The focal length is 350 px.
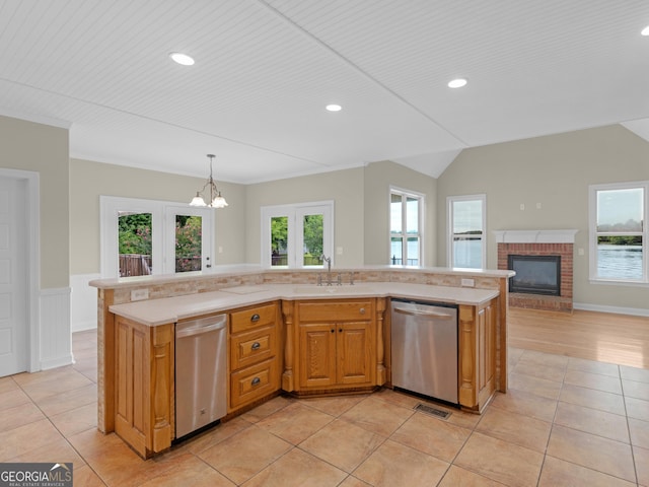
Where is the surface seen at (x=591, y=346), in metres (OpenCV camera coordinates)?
(3.40, 1.31, 4.42)

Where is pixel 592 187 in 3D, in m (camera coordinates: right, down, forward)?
(5.02, -1.05, 6.50)

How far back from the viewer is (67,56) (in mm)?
2396

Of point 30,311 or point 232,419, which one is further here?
point 30,311

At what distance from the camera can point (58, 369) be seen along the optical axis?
3686 mm

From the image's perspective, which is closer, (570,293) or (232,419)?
(232,419)

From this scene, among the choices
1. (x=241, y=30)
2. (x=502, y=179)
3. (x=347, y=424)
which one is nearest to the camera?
(x=241, y=30)

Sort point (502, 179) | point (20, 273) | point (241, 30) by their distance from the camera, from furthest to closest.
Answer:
point (502, 179)
point (20, 273)
point (241, 30)

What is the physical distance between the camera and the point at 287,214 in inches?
269

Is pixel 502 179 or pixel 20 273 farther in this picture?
pixel 502 179

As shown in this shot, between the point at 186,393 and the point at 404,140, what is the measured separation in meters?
3.72

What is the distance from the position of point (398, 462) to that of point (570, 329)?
4.53 metres

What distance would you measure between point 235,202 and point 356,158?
120 inches

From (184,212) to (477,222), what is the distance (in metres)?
6.30

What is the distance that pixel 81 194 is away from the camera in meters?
5.11

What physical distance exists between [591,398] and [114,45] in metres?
4.55

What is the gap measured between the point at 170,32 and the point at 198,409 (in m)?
2.42

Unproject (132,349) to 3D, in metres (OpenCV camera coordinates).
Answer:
(-1.27, 0.70, 2.30)

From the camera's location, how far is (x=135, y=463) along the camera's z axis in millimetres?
2148

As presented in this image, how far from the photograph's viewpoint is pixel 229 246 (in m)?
7.21

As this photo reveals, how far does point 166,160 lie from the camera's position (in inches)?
217

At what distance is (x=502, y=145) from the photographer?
7.48 metres

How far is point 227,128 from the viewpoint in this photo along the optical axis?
393 centimetres
